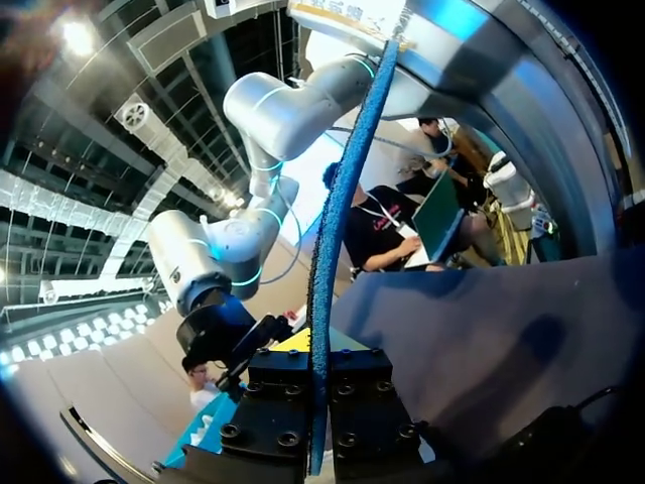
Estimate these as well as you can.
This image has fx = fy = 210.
Can you tell me whether pixel 284,294 or pixel 418,342 is closer to the camera?
Pixel 418,342.
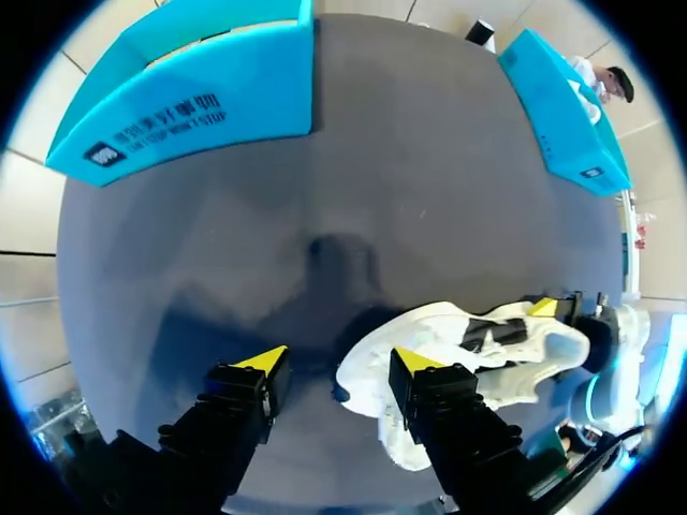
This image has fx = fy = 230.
Can you tell me whether pixel 320,304 or pixel 481,348 is closer to the camera?
Pixel 481,348.
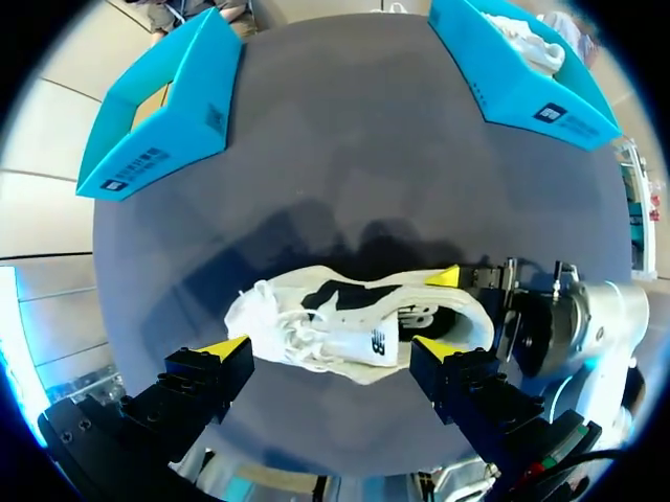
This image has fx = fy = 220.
Can you tell me whether pixel 329,185 or pixel 159,296 is closer to the camera?
Pixel 329,185.
